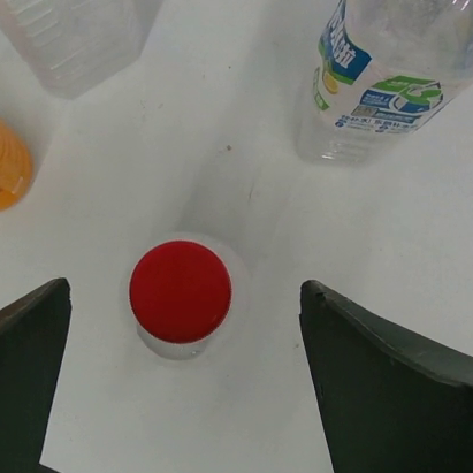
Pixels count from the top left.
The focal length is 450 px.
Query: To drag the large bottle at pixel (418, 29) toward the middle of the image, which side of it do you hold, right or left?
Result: Left.
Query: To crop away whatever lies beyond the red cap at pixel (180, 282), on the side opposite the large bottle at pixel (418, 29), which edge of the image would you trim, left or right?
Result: Left.
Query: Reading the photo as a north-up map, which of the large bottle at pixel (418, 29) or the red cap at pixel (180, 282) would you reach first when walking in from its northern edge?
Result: The large bottle.
